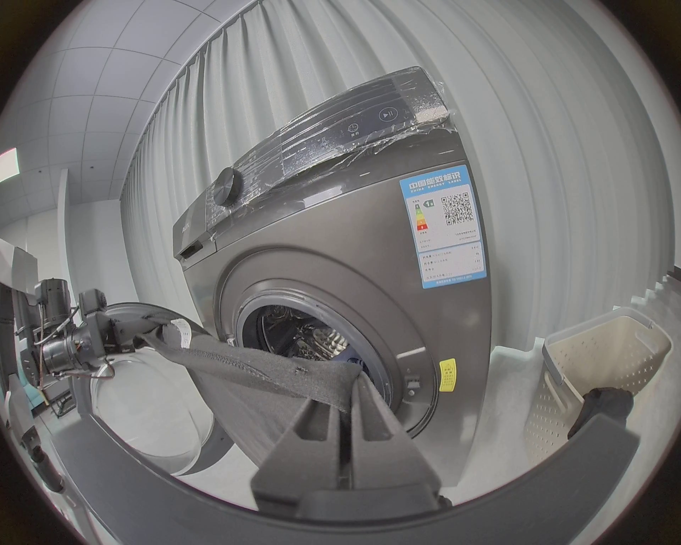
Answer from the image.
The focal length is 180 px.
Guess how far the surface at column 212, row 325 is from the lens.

37.7 cm

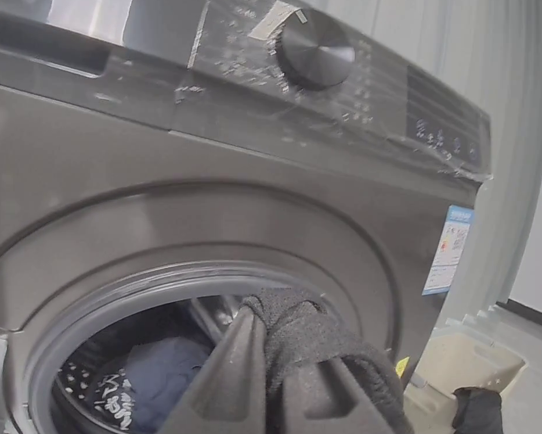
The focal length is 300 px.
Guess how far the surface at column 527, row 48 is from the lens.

133.8 cm

